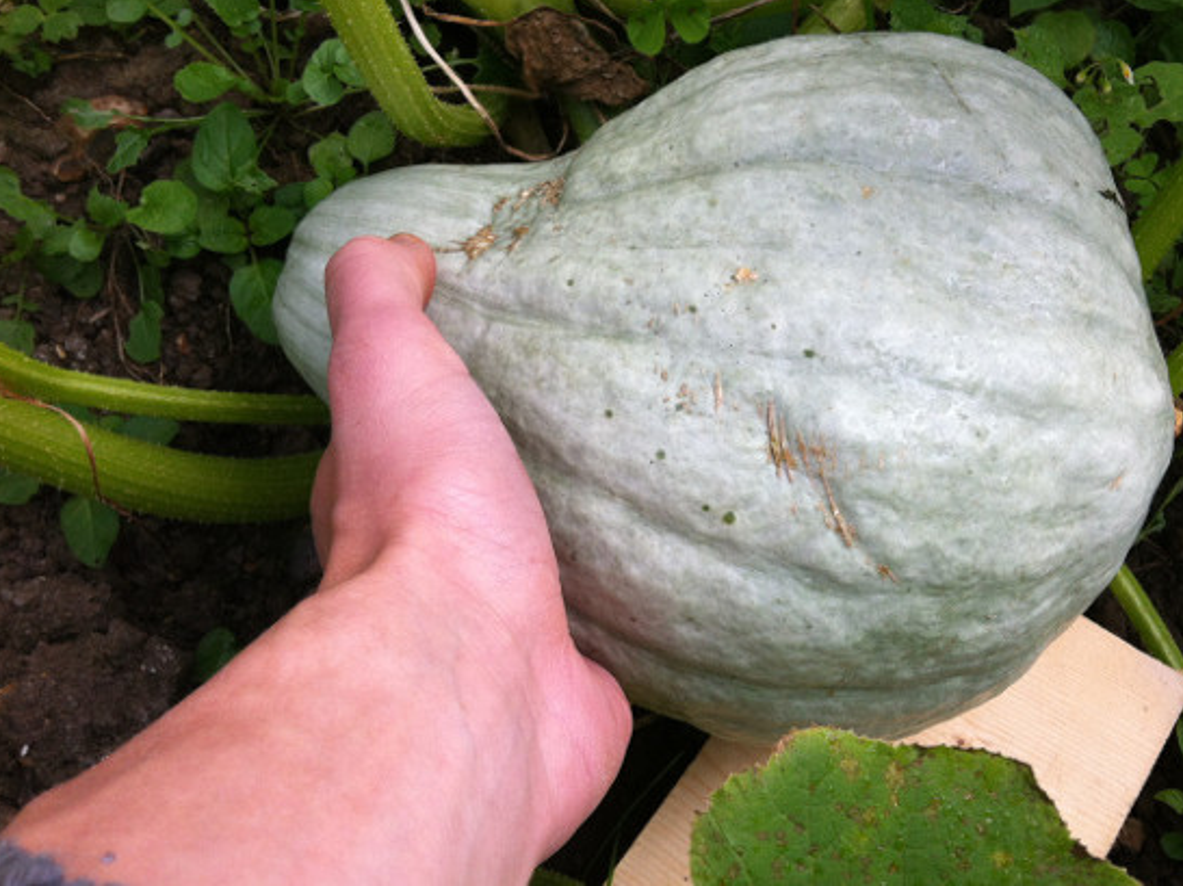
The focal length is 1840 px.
The actual distance between the point at (622,237) and the blue hubbard squash @ (802,373) is close to 8.9cm.
Measured point to point, the point at (971,278) and the point at (978,551) are 9.2cm apart.
The z-distance from the camera to the blue hubbard squash is 60.8cm.
In camera coordinates, the point at (622,237) has a depth of 65.0cm.
From the viewpoint of this photo, the point at (971,278) is 61.9cm away.
The estimated depth of the point at (978,551) from the camera is 61.1cm.
The range from the camera to the point at (386,371) is 59.6cm.
